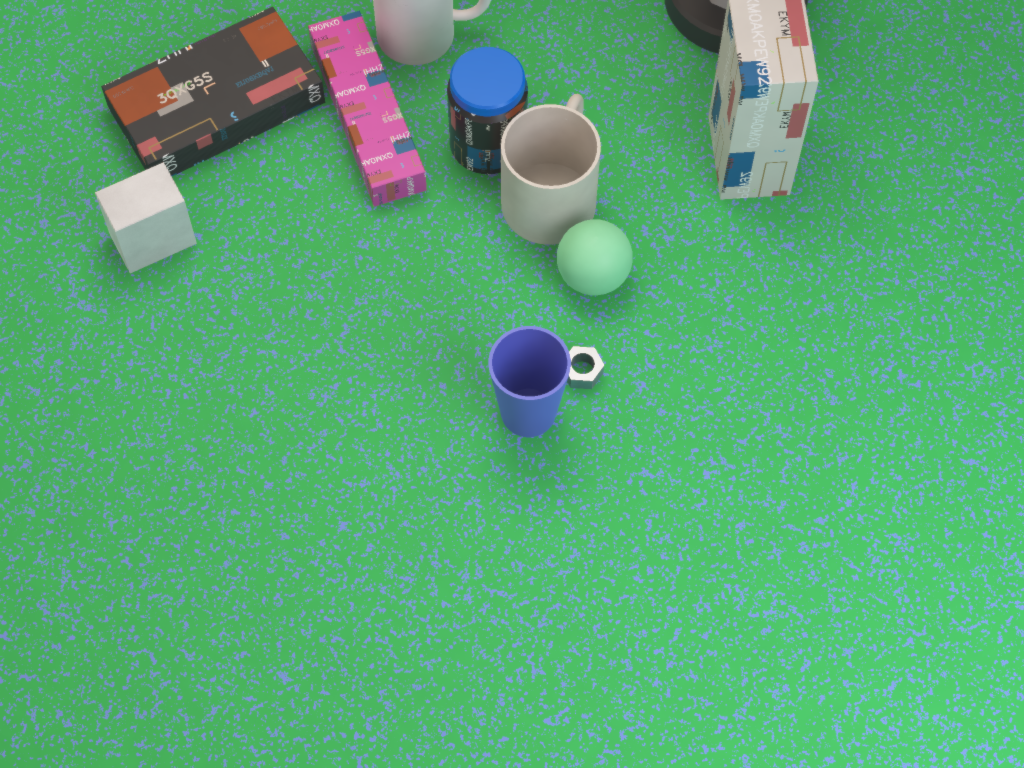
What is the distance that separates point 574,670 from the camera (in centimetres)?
158.7

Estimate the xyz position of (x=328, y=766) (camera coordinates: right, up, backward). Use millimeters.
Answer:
(-146, -304, -1552)

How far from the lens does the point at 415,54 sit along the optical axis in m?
1.829

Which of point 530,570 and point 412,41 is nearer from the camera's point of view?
point 530,570

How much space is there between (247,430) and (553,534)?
279 millimetres

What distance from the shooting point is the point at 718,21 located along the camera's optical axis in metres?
1.824

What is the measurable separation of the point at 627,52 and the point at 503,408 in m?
0.415

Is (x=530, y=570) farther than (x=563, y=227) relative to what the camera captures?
No

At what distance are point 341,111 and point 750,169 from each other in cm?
37.5

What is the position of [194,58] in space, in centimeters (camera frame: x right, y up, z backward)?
(-29.3, 30.0, -180.3)

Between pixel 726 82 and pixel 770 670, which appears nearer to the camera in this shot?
pixel 770 670

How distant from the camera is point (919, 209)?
1777 mm

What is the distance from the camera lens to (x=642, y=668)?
5.210ft

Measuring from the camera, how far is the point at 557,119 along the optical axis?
172.6 centimetres

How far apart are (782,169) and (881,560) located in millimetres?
363

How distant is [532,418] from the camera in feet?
5.348

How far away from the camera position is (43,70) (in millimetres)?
1840
